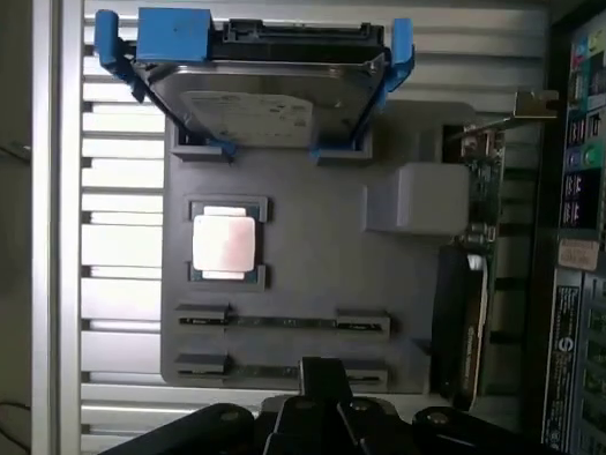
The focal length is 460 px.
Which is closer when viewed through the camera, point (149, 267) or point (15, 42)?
point (149, 267)

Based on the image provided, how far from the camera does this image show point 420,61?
1.083ft

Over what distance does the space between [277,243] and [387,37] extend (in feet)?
0.54

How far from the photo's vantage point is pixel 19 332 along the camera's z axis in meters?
1.17

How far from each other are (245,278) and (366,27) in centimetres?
18.6

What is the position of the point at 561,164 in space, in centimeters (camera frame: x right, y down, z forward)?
(17.3, -4.2, 31.2)

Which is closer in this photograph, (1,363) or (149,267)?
(149,267)

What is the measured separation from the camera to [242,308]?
0.32 m

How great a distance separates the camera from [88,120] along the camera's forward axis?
32.7 centimetres

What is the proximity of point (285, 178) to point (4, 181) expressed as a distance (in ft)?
3.78

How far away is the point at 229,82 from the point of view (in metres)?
0.18

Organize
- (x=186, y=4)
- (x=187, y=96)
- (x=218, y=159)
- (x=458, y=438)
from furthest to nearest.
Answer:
(x=186, y=4) → (x=218, y=159) → (x=187, y=96) → (x=458, y=438)

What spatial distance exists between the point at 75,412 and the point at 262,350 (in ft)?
0.50

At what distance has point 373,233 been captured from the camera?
0.32 m

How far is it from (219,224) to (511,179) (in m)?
0.21

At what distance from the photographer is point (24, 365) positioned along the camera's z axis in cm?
117.6

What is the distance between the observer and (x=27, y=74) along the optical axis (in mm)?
1158

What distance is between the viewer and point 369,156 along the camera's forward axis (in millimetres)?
283

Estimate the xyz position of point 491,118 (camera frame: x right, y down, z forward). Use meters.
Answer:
(0.134, -0.077, 0.331)

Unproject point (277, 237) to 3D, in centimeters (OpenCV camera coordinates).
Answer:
(-1.8, 0.7, 32.0)

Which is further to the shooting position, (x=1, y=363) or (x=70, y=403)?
(x=1, y=363)

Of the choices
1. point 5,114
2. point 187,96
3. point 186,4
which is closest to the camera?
point 187,96

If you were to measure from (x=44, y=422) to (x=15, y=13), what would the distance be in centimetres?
122.5
